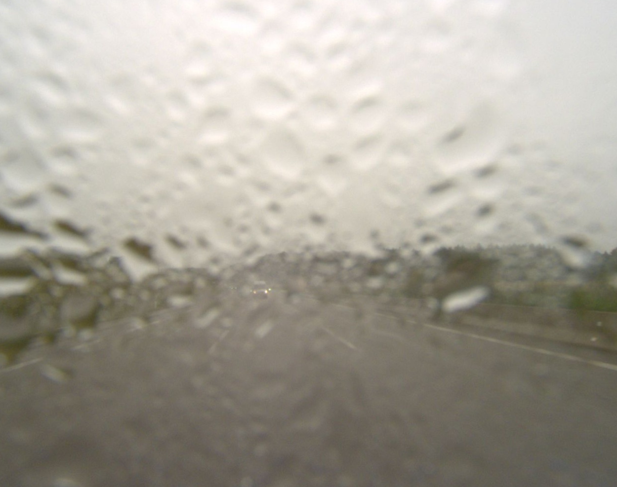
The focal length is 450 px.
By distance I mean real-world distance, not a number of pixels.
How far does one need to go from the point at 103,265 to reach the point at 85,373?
43.4m

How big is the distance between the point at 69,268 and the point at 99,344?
2497 centimetres

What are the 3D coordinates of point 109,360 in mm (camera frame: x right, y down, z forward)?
(-4882, 2840, 10303)

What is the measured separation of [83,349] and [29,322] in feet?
35.5

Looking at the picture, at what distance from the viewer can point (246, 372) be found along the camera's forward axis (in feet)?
27.4

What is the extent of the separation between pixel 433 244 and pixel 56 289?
90.8ft

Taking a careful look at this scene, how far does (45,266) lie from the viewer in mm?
30116

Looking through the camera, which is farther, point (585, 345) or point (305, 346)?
point (305, 346)

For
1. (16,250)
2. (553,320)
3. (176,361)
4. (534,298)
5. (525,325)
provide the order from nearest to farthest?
1. (176,361)
2. (553,320)
3. (525,325)
4. (534,298)
5. (16,250)

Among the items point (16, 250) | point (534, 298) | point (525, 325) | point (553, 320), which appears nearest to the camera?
point (553, 320)

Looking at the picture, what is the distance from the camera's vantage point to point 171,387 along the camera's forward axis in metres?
7.25

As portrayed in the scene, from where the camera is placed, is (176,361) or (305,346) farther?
(305,346)

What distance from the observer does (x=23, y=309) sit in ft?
67.3

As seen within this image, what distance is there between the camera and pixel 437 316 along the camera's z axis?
61.2 ft

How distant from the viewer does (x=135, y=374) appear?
8411 mm

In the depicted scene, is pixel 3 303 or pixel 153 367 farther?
pixel 3 303

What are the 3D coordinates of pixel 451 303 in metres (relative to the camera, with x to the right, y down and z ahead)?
(5.81, 2.57, 19.13)

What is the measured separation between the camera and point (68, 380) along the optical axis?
7869 millimetres

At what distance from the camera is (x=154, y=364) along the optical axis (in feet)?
31.9

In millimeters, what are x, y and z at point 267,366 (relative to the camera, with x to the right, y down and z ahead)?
(-901, 2567, 9072)

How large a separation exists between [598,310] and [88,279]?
117 ft

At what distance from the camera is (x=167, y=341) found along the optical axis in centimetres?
1384

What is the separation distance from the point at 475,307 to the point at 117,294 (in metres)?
29.9
